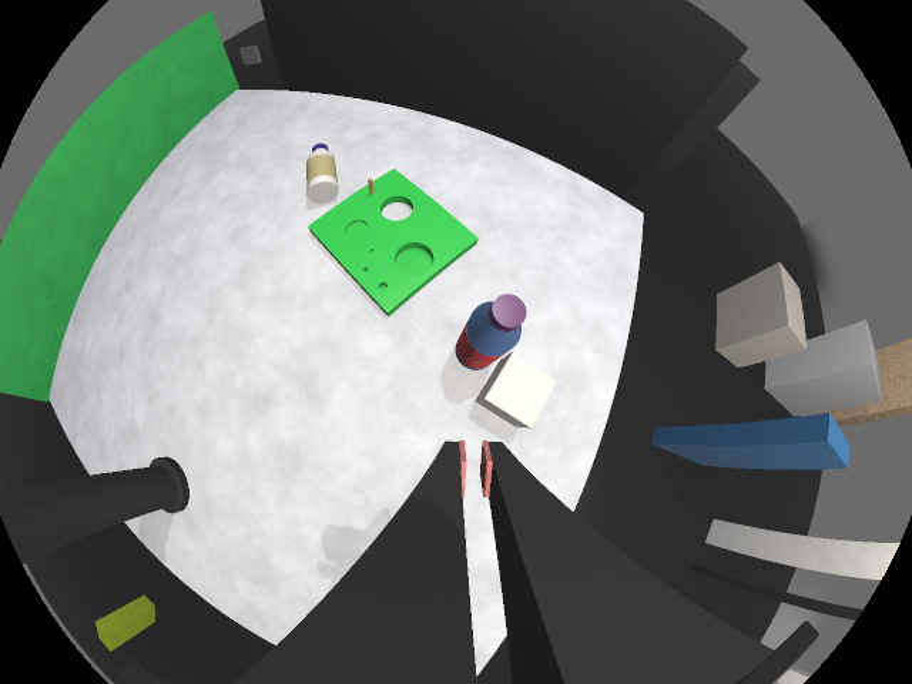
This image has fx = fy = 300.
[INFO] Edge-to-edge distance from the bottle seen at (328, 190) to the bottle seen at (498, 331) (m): 0.300
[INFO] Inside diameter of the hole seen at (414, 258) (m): 0.054
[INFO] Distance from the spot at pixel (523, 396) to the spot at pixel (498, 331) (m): 0.106
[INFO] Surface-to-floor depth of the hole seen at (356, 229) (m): 0.004
